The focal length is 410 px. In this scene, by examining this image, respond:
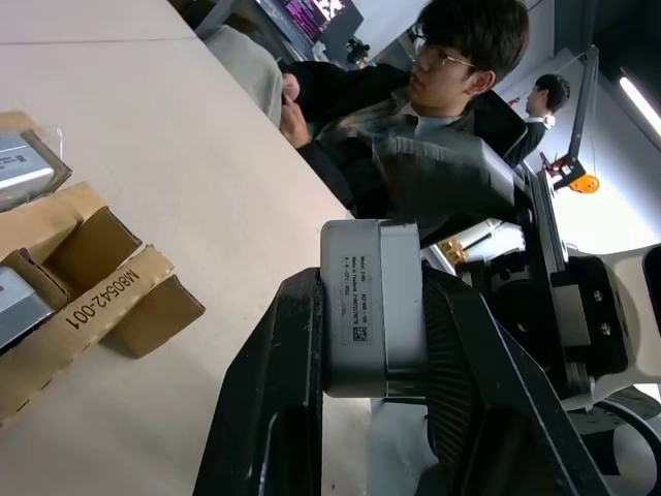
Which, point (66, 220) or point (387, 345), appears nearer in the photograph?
point (387, 345)

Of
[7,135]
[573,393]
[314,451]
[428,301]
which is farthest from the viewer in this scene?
[7,135]

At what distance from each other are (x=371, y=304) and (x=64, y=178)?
169 mm

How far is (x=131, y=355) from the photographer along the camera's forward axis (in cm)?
19.9

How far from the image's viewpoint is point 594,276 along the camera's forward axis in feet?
0.46

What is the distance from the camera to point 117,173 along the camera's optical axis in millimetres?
268

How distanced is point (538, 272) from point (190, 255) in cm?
21.8

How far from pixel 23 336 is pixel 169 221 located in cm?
15.6

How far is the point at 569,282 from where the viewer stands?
14.1 centimetres

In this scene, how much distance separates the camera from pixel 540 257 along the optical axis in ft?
0.47

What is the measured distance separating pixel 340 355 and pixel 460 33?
3.063ft

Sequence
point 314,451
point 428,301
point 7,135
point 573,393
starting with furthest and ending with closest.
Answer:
point 7,135 → point 573,393 → point 428,301 → point 314,451

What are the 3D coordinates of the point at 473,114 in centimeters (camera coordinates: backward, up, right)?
(-100.2, 33.8, 35.6)

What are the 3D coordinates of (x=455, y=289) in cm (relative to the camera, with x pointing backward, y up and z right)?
(-8.3, -0.8, 2.6)

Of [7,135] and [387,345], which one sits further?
[7,135]

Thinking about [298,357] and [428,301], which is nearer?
[298,357]

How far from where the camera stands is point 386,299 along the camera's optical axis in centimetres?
8.3

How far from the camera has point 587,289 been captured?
14.0 cm

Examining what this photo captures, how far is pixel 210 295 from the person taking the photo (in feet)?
0.89

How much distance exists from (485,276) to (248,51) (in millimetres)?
686

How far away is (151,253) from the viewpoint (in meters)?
0.20

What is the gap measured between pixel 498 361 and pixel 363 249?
0.123 ft

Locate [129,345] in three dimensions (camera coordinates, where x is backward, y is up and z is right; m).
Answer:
(-0.201, -0.047, -0.100)
